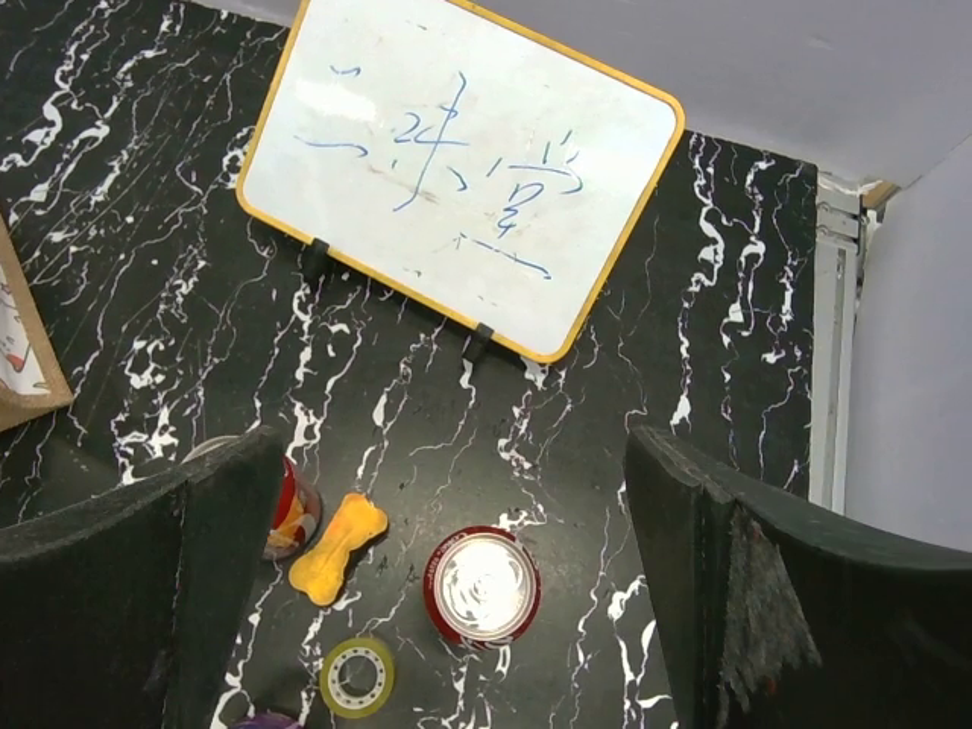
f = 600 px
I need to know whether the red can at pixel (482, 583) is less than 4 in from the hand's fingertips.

No.

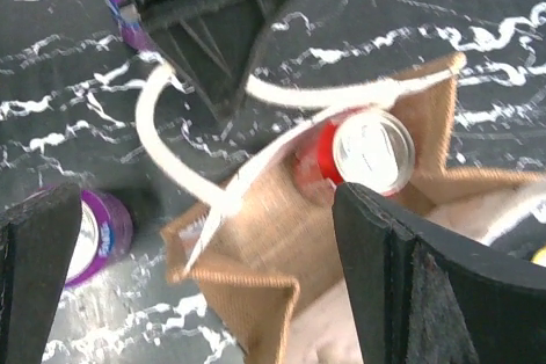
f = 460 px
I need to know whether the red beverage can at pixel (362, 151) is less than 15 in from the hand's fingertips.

Yes.

